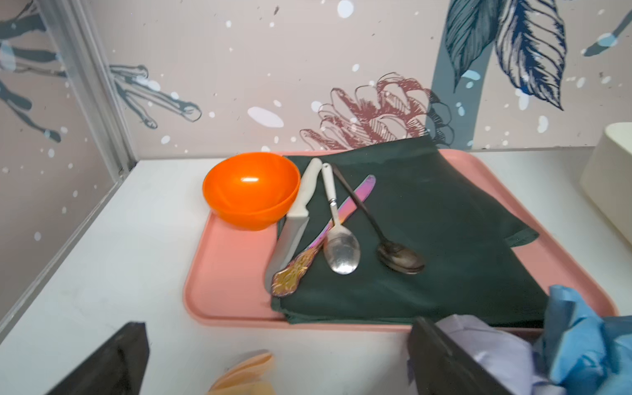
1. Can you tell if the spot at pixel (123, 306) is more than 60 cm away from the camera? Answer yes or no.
No.
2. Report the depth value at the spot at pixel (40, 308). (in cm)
It's about 24.7 cm away.
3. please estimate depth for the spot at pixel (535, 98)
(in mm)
513 mm.
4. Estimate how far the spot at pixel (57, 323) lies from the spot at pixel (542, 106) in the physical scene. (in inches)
Best guess: 28.6 in.
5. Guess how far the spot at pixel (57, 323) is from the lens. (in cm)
Roughly 23.9 cm from the viewpoint.
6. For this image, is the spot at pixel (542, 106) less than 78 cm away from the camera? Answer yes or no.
Yes.
